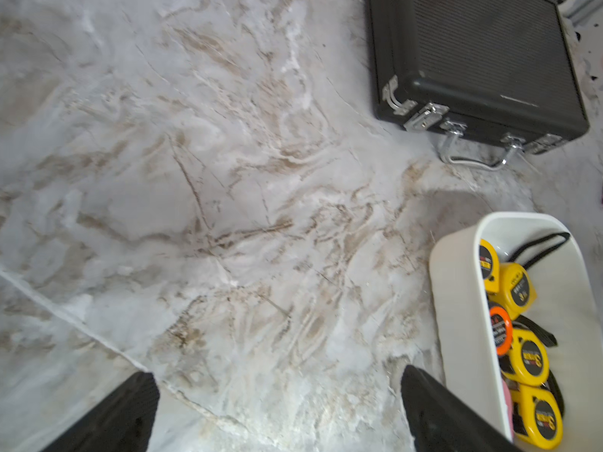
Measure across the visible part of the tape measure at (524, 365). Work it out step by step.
True size ~ 5.6 cm
Edges: (518, 382), (536, 336)
Apparent size = sqrt((536 - 518)**2 + (382 - 336)**2) = 49 px
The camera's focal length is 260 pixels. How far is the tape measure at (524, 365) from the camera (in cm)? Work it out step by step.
Depth = focal length * true size / apparent size = 260 * 5.6 / 49 = 29.7 cm
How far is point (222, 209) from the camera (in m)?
0.238
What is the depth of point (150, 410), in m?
0.091
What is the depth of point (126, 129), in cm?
22.6
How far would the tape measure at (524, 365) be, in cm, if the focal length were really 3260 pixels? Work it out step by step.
Depth = focal length * true size / apparent size = 3260 * 5.6 / 49 = 372.6 cm
